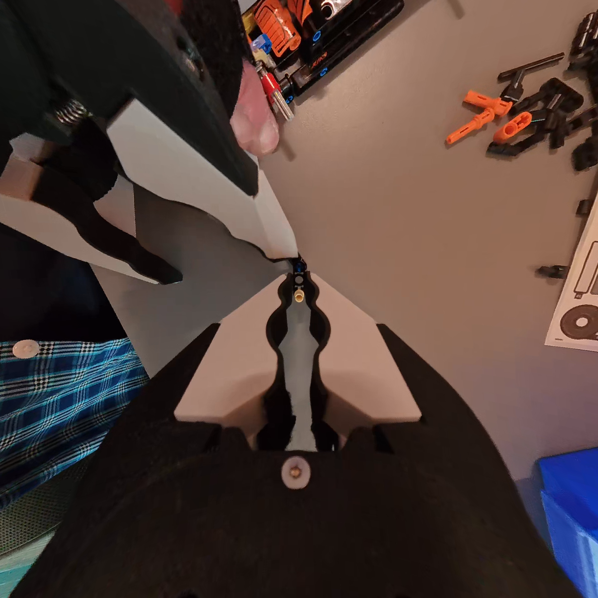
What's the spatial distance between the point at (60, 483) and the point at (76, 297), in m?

approximately 0.166 metres

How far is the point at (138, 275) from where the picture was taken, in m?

approximately 0.141 metres

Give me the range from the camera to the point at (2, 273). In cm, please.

approximately 14.4 centimetres

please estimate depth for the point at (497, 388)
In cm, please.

approximately 17.7 centimetres

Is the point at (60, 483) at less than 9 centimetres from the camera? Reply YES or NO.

NO

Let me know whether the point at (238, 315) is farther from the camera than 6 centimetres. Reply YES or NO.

YES

